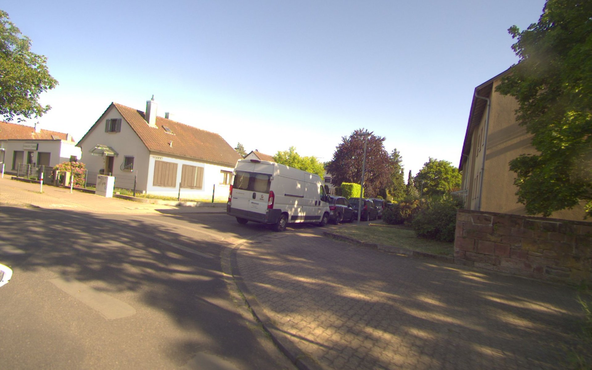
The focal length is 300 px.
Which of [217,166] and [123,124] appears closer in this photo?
[123,124]

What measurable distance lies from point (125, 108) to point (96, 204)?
462 inches

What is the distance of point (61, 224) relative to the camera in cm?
786

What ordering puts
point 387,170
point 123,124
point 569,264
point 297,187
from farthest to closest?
point 387,170, point 123,124, point 297,187, point 569,264

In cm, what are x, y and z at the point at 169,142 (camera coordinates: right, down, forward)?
(-929, -354, 2202)

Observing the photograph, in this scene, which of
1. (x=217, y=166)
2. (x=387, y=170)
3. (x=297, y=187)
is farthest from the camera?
(x=387, y=170)

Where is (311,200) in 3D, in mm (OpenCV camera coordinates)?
(622, 320, 13253)

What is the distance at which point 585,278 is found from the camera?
6.64 m

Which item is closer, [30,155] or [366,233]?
[366,233]

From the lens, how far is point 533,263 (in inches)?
280

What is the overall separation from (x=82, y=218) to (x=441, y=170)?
55931mm

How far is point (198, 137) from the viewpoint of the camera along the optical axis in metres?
26.7

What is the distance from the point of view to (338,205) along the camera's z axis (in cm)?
1701

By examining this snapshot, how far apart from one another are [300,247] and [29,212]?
8.61 meters

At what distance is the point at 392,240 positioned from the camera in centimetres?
972

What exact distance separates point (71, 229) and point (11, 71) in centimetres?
1101

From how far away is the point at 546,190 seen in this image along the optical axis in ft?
29.5

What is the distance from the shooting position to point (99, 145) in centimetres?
2284

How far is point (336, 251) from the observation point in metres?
8.20

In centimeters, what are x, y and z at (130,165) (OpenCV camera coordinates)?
(-1123, -178, 2052)

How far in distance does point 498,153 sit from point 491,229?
850cm

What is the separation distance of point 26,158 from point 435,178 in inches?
2257

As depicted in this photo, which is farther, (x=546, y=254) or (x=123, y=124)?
(x=123, y=124)
